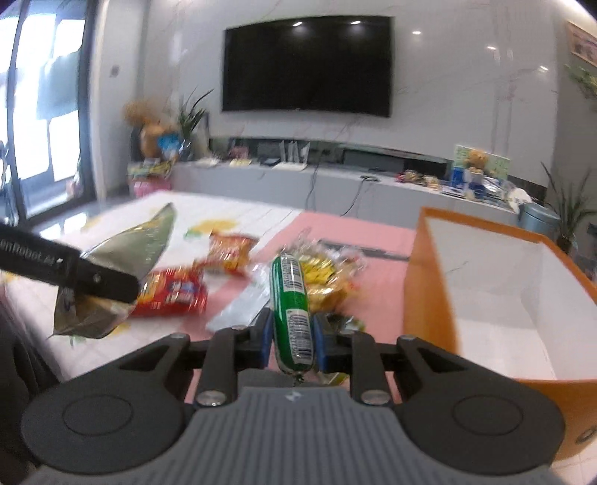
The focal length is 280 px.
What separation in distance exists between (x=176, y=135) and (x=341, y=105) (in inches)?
56.23

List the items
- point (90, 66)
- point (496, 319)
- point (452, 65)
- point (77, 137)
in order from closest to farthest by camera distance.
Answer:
1. point (496, 319)
2. point (452, 65)
3. point (90, 66)
4. point (77, 137)

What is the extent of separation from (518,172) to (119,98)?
136.09 inches

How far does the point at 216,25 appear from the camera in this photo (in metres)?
1.618

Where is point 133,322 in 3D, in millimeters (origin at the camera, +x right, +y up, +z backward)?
(-202, -88, -298)

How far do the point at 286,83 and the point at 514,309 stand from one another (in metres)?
1.796

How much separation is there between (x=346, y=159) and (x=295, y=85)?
60.0 centimetres

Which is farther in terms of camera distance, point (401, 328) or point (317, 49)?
point (317, 49)

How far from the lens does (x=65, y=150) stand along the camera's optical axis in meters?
1.992

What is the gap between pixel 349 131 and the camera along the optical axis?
1.691m

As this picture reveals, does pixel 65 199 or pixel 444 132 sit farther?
pixel 65 199

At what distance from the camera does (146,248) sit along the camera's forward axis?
0.174 metres

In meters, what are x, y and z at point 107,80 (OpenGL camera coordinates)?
(-1.837, 1.662, -1.886)

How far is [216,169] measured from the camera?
1890mm

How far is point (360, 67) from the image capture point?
1.395 metres

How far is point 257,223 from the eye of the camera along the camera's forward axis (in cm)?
59.5

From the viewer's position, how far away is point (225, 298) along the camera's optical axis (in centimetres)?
35.9

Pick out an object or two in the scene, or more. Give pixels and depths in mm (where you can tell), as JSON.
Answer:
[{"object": "orange box", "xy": [429, 269]}, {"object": "green sausage stick", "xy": [291, 299], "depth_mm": 139}, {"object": "red snack bag", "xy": [172, 293], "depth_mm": 314}, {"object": "silver pack", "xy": [243, 306], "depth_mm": 329}, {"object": "orange-red bag", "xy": [231, 250], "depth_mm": 402}, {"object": "yellow bag", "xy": [328, 276], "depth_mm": 324}]
